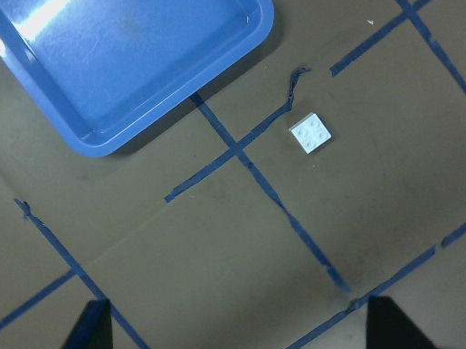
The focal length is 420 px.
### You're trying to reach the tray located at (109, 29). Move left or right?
Left, I think.

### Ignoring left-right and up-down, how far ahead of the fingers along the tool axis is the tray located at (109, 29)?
It's 32.6 cm.

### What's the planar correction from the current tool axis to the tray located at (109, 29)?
The gripper should go 11.9 cm to the left and 16.4 cm up.

